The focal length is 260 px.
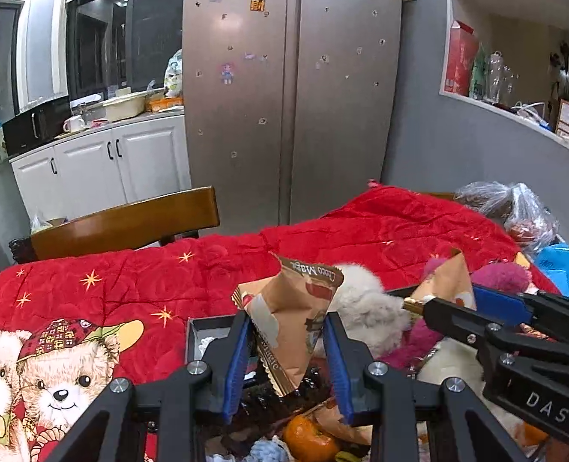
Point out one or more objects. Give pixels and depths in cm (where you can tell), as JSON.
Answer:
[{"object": "brown snack packet", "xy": [292, 320], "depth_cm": 9.3}, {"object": "blue packet", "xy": [566, 269]}, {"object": "fridge", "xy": [292, 81], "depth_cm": 91.2}, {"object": "red quilted cloth", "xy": [121, 286], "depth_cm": 25.7}, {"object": "black tray", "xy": [196, 329], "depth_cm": 19.1}]

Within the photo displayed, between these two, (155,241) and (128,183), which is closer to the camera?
(155,241)

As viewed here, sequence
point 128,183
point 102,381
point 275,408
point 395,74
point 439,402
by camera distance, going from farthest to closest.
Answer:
point 128,183 → point 395,74 → point 102,381 → point 275,408 → point 439,402

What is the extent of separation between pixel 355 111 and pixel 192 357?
111.4 centimetres

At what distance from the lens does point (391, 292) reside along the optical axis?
0.223 metres

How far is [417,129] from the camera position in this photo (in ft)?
3.234

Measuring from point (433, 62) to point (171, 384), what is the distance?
3.981 feet

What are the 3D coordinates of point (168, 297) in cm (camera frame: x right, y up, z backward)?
(-12.3, -6.9, -25.2)

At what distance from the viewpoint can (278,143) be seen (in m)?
1.050

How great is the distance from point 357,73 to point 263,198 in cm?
69.7

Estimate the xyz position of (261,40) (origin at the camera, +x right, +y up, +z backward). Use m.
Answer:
(-0.087, 0.714, -0.791)

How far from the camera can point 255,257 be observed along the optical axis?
308 millimetres

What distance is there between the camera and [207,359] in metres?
0.082

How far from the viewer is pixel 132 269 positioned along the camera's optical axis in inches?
11.07

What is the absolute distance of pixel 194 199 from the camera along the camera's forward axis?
426 mm

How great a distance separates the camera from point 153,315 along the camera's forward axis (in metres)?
0.232

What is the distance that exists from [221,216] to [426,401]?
3.870ft

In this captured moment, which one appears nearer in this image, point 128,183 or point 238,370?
point 238,370
